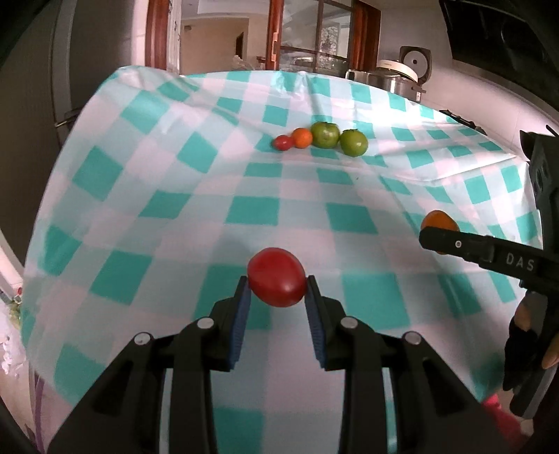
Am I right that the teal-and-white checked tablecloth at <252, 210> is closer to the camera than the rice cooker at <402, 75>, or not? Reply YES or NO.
YES
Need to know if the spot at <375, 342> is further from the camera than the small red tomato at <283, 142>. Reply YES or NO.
NO
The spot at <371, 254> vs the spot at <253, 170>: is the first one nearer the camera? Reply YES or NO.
YES
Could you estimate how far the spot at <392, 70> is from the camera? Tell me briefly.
Seen from the camera, the spot at <392, 70> lies at a depth of 0.77 m.
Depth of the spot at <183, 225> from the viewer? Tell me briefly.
The estimated depth of the spot at <183, 225> from the camera is 0.22 m.
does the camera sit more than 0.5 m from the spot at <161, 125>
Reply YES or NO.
NO
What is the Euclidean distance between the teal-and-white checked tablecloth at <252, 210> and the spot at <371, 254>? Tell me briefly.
Straight-line distance, the teal-and-white checked tablecloth at <252, 210> to the spot at <371, 254>: 0.14 m.
